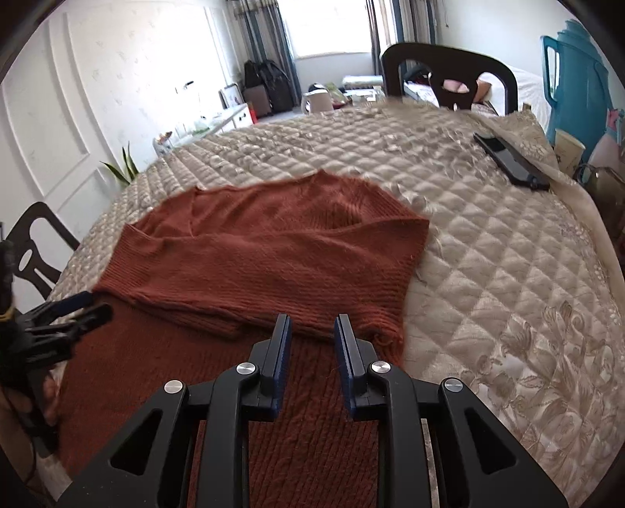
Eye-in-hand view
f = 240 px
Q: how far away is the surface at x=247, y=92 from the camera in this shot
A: 112.4 inches
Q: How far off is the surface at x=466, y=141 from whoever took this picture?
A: 11.2 inches
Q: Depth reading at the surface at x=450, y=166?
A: 9.5 inches
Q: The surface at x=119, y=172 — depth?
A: 46.4 inches
